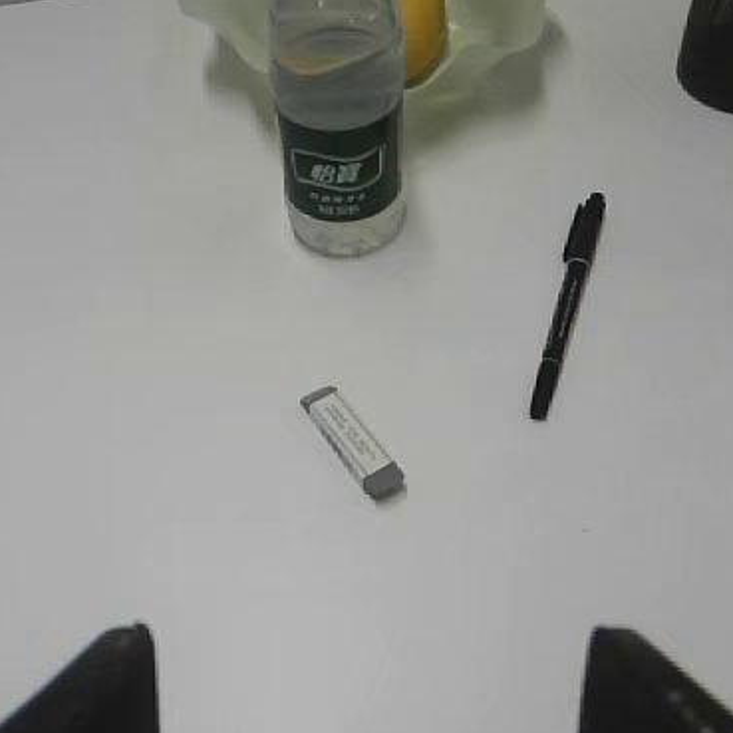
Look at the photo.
**From the jaws, how far left or right is the pen at pixel [585, 233]? Use m. Answer in JSON. Count right as positive.**
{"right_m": 0.111}

**Find the gripper-frame vertical offset from the pointing axis to the bottle at pixel [336, 44]. Use m. Answer in JSON. Use signs: + is up.**
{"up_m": 0.077}

**Forward distance along the gripper's pointing direction, fingertips to the bottle at pixel [336, 44]? Use m. Answer in JSON.**
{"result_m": 0.334}

**Can you tell how far the pen at pixel [585, 233] is from the camera? Use m. Answer in JSON.**
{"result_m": 0.473}

